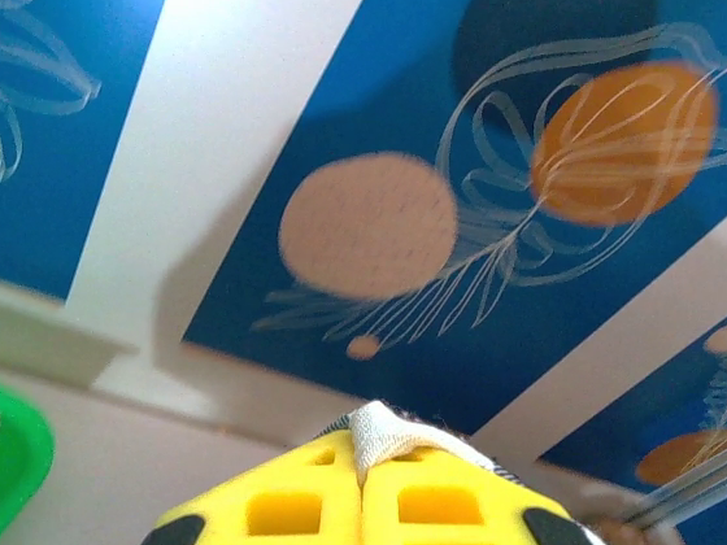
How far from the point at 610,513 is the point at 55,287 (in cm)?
91.1

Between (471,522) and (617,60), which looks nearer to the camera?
(471,522)

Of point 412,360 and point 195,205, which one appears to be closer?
point 195,205

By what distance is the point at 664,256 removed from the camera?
0.54m

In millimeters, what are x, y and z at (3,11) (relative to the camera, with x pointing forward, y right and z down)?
(359, -261, -189)

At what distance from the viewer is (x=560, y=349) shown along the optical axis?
24.29 inches

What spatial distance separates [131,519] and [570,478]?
0.63 m

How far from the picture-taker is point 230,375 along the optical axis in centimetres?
61.1

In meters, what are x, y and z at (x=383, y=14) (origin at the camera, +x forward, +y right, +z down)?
(0.378, 0.015, -0.193)

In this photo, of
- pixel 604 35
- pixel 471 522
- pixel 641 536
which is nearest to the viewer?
pixel 471 522

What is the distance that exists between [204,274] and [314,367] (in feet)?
0.59

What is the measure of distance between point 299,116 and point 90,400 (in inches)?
17.08

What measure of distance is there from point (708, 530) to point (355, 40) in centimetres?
88.6

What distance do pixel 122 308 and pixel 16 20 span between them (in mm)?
282

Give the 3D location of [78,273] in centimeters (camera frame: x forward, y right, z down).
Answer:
(50.6, -28.7, 0.1)

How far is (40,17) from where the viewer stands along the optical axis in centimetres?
36.4

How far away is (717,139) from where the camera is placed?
18.05 inches

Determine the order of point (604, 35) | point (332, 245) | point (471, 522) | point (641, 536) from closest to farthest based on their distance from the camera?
point (471, 522) < point (604, 35) < point (332, 245) < point (641, 536)

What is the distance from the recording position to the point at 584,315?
585mm

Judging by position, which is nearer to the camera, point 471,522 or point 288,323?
point 471,522

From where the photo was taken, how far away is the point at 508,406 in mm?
679

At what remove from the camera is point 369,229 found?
0.49 metres

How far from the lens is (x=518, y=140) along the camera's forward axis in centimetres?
44.7
